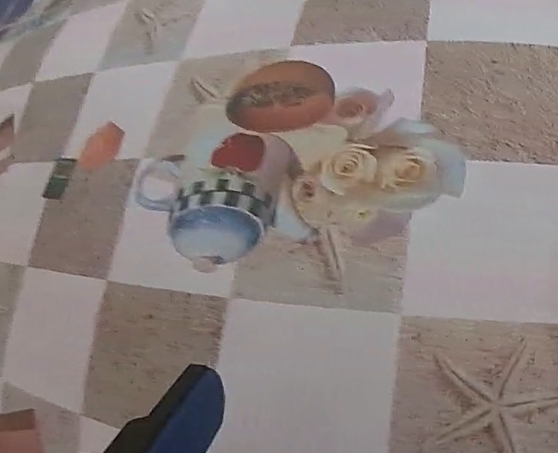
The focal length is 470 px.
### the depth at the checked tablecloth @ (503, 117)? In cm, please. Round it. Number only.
17

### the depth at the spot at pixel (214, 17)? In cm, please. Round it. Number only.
25

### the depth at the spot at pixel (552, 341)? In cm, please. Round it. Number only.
13

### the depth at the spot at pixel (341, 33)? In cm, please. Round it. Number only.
21

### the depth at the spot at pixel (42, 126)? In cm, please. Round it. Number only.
27

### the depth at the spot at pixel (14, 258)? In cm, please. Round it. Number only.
24

